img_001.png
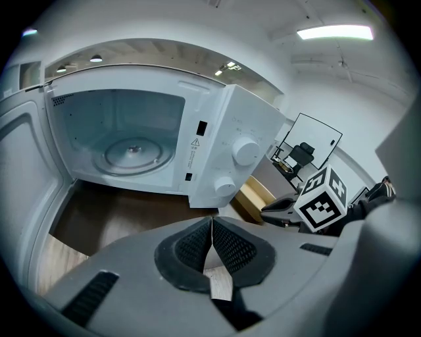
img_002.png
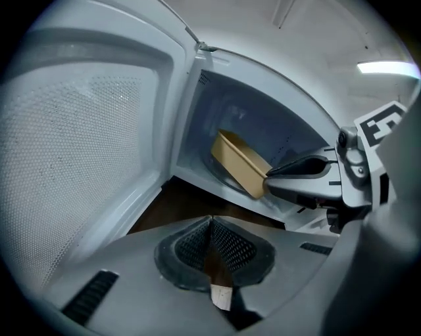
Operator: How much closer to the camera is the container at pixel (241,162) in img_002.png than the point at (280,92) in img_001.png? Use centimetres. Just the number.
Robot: 210
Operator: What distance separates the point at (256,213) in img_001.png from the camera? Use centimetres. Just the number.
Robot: 26
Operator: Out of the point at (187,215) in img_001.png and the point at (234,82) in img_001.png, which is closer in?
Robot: point at (187,215) in img_001.png
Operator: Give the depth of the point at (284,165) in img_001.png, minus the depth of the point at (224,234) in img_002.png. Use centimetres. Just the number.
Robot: 162
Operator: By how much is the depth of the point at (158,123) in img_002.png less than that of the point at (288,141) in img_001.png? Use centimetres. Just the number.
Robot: 213
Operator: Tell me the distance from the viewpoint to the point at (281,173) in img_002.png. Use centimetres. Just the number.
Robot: 13
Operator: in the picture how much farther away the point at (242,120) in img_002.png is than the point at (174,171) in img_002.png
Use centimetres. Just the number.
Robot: 14
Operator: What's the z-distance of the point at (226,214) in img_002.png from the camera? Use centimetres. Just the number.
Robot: 21
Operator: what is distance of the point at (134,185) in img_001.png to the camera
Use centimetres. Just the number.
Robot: 19
